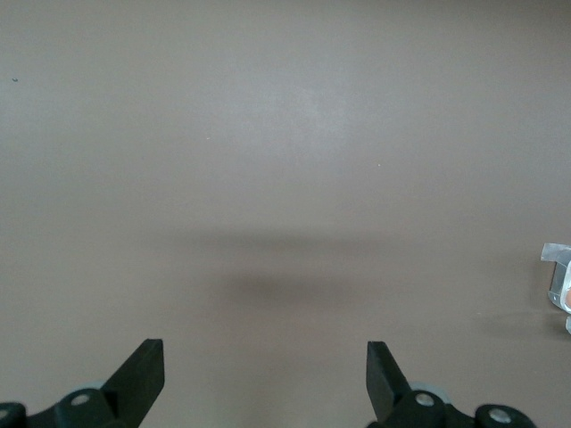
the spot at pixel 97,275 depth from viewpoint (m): 0.584
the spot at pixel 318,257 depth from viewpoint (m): 0.573
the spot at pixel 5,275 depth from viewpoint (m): 0.587
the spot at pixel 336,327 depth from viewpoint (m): 0.591
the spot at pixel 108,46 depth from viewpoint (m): 0.528
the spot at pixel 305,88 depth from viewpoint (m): 0.533
